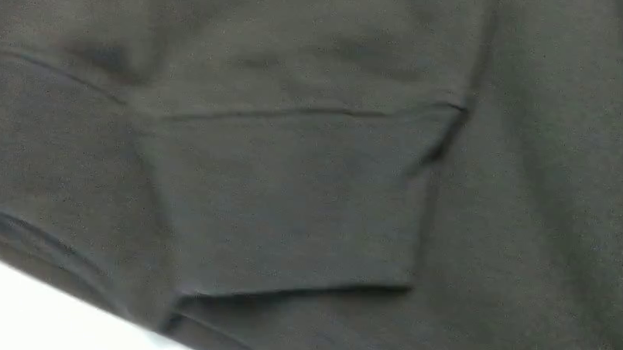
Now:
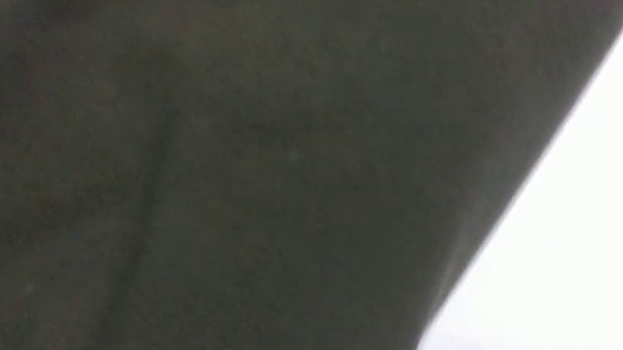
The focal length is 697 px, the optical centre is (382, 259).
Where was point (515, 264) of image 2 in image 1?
out of view
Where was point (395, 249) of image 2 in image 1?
out of view
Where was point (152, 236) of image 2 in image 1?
out of view
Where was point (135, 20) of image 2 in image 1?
out of view
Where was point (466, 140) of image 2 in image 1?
out of view
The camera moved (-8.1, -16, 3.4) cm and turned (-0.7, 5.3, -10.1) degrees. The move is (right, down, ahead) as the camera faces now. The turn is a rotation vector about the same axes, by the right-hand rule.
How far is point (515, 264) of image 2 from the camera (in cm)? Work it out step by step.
Match in image 1: out of view, so can't triangulate
Depth ~ 18.5 cm
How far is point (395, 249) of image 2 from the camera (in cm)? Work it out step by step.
Match in image 1: out of view, so can't triangulate
Depth ~ 18.4 cm
